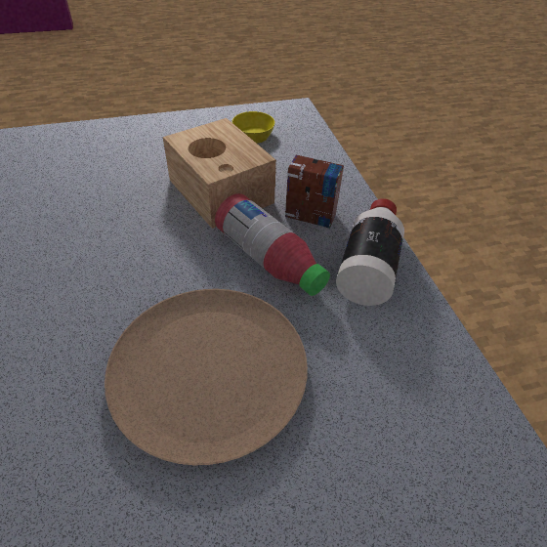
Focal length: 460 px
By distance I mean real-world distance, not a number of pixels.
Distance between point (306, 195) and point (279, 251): 10.3 cm
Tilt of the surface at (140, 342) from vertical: 70°
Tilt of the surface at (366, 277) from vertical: 0°
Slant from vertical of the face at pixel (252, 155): 90°
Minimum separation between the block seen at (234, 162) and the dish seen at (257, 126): 4.3 cm
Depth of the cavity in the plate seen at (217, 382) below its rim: 1.1 cm
